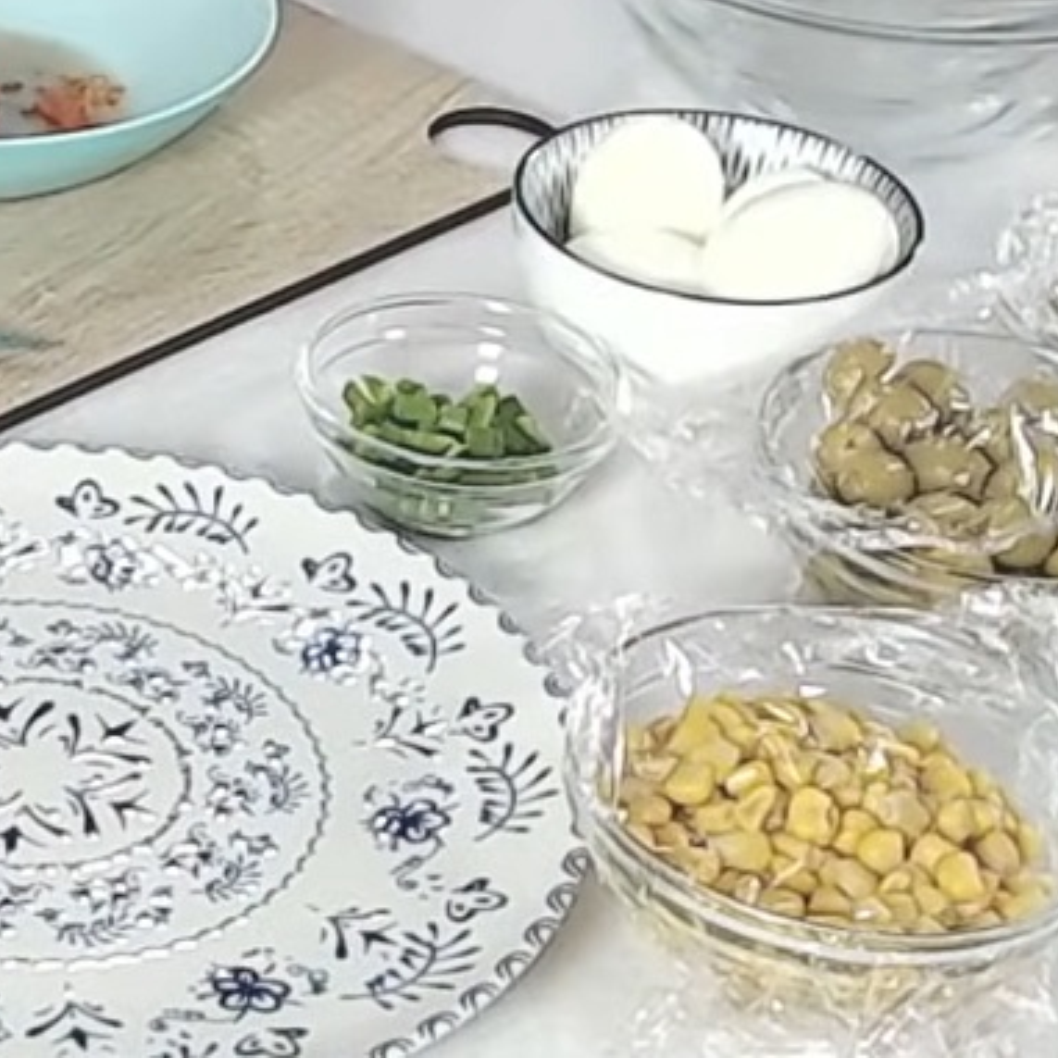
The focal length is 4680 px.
> Distance of the white bowl with eggs at 706,237 from the lens?
A. 1.5 metres B. 2.8 metres C. 0.4 metres D. 0.8 metres
A. 1.5 metres
> I want to know how far the spot at pixel 98,420 is from the white bowl with eggs at 706,237.
A. 0.2 metres B. 0.1 metres
A. 0.2 metres
> camera distance: the spot at pixel 348,20 less than the spot at pixel 98,420?
A. Yes B. No
B. No
> Checking: how far is the spot at pixel 212,6 from my camera right now?
A. 1.6 metres B. 0.6 metres C. 1.0 metres
A. 1.6 metres
> Depth of the spot at pixel 1020,348 from the viewer?
A. 6.7 metres B. 3.1 metres C. 1.4 metres D. 14.6 metres
C. 1.4 metres
